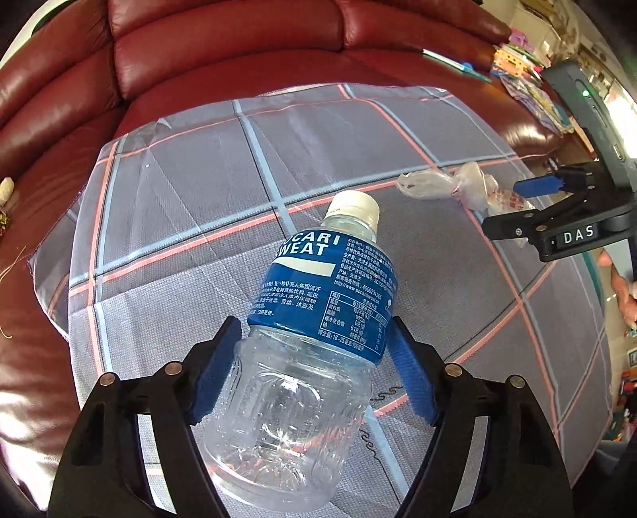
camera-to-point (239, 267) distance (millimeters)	156
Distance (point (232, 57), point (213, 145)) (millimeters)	515
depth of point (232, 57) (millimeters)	470
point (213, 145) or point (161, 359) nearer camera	point (161, 359)
